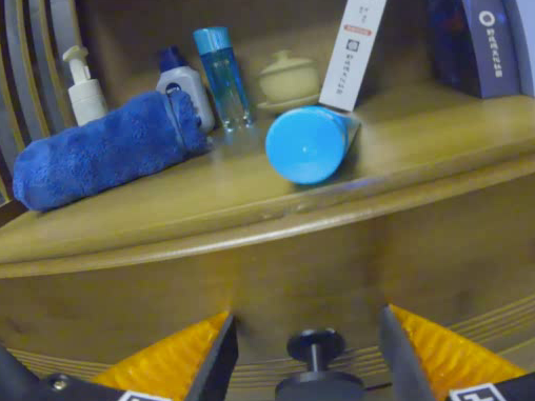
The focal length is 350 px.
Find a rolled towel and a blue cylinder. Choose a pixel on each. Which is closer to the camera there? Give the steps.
Rolled towel: at (106, 148), depth ≈ 23.1 cm
Blue cylinder: at (308, 145), depth ≈ 13.9 cm
Comparison: 13.9 < 23.1
Closer to the camera: blue cylinder
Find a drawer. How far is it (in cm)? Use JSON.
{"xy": [363, 254], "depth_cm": 13.6}
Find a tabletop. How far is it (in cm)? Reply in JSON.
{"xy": [469, 134], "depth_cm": 16.3}
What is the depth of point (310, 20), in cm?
42.4
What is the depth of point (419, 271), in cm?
13.9
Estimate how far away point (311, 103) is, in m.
0.375
